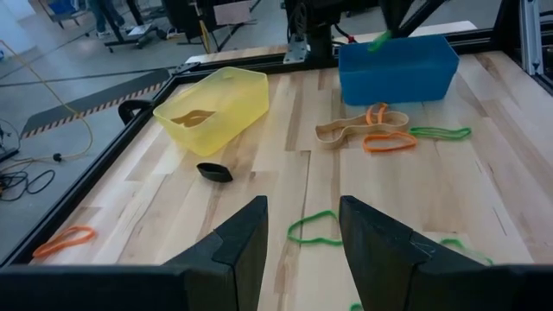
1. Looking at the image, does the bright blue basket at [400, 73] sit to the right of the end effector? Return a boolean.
True
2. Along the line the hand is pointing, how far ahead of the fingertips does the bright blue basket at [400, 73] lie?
In the pointing direction, the distance still to close between the jaws and the bright blue basket at [400, 73] is 14.8 inches.
